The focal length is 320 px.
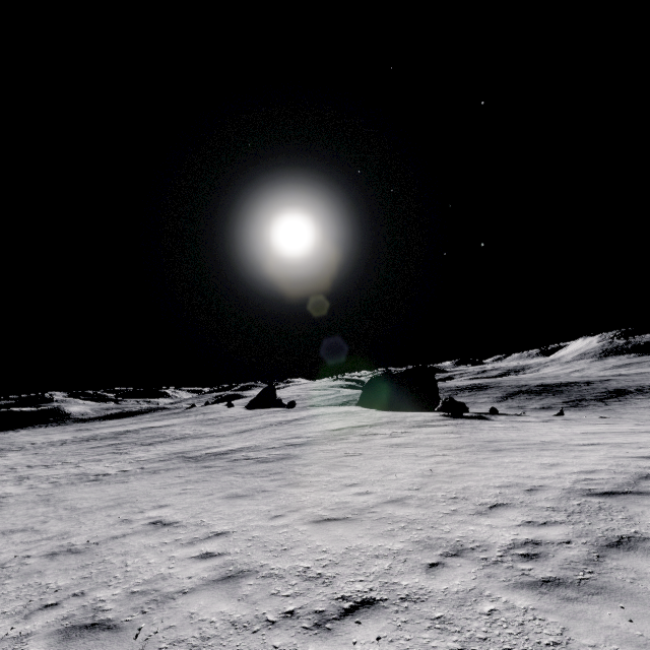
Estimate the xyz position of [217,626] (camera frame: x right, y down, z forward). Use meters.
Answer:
(-1.28, 3.59, 3.87)

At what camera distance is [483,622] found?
3.46 m

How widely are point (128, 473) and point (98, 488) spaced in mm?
2859

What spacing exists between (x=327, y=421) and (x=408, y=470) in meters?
20.3

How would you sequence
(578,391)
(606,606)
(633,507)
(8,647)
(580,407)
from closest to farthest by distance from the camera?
1. (606,606)
2. (8,647)
3. (633,507)
4. (580,407)
5. (578,391)

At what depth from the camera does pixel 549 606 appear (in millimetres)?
3584

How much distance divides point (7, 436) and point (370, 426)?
283 ft

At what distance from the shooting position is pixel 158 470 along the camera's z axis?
16.7 metres

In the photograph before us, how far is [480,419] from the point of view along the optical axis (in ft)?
73.4

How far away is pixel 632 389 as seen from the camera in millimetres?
69312

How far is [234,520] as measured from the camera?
7.72 meters

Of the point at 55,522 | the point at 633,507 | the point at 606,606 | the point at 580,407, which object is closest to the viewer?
the point at 606,606

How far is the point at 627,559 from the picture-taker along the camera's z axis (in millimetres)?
4320

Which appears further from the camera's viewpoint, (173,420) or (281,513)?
(173,420)

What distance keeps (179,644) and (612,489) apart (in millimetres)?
8431

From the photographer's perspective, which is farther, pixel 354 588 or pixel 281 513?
pixel 281 513

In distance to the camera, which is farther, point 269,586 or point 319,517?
point 319,517

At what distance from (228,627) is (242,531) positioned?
10.6ft

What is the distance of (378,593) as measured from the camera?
4.16 m

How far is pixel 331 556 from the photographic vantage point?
529cm

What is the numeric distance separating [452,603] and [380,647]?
1081 millimetres

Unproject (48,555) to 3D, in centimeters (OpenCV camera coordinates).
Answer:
(-606, 503, 711)

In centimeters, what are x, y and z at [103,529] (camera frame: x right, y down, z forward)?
(-571, 526, 836)
